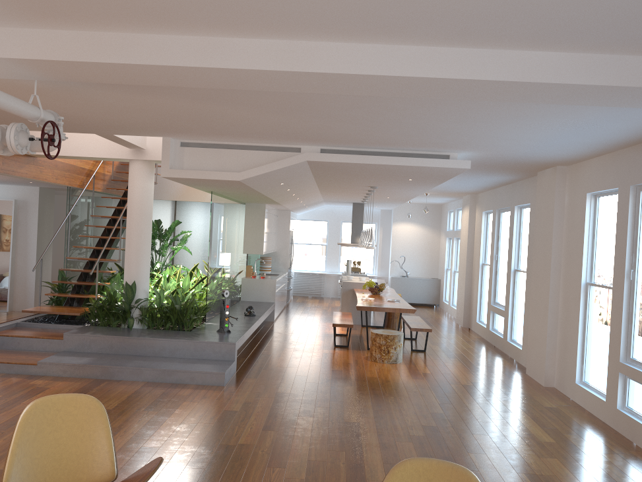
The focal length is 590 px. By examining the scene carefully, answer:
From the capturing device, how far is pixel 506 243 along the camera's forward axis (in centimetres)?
980

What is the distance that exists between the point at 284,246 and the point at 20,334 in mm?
7304

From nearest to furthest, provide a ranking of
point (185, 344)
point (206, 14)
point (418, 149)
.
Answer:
point (206, 14) → point (418, 149) → point (185, 344)

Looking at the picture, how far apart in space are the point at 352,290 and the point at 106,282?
15.5 ft

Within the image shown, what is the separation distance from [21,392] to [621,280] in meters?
5.97

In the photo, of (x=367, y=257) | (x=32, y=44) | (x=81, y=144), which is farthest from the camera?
(x=367, y=257)

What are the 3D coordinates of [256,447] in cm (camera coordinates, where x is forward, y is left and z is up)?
(464, 51, -164)

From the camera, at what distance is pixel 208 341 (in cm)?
702

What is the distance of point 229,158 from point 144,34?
3.29 metres

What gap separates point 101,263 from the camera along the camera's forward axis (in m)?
8.96

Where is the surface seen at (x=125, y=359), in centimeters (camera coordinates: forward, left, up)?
(680, 228, -138)

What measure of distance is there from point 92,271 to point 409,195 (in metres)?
5.53

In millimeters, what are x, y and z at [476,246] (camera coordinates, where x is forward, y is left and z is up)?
(11628, -3087, -112)

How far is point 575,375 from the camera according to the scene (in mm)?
6555

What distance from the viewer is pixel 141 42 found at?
3350 mm

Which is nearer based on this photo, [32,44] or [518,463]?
[32,44]

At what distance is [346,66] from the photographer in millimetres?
3314

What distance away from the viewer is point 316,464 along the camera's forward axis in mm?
4348

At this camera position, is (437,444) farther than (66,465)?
Yes

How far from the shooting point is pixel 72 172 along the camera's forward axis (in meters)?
9.11

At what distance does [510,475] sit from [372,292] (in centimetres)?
619

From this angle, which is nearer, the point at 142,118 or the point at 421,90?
the point at 421,90

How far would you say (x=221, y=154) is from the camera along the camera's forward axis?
261 inches
